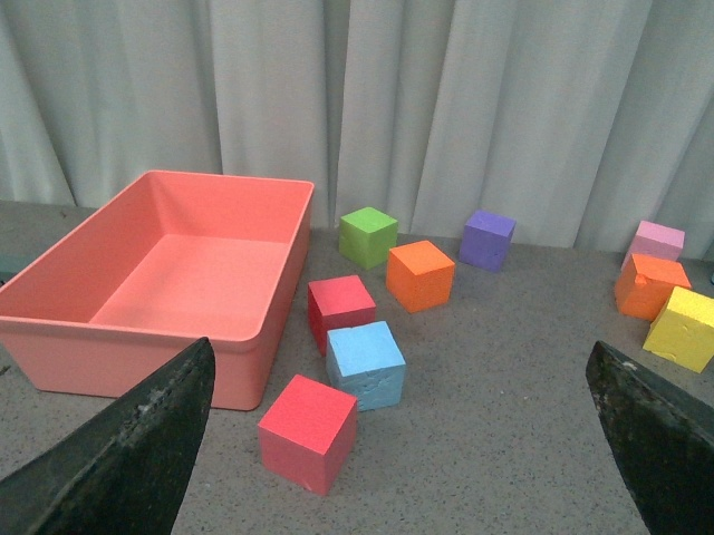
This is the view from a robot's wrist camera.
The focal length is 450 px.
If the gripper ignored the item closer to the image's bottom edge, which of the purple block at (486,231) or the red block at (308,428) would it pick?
the purple block

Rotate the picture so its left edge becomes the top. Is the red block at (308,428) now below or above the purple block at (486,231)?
above

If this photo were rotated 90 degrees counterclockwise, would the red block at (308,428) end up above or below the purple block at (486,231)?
below

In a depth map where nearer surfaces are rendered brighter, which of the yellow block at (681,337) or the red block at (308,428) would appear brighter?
the red block

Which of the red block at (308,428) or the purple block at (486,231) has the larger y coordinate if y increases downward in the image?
the red block

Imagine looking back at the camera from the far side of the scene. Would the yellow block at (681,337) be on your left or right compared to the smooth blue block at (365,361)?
left

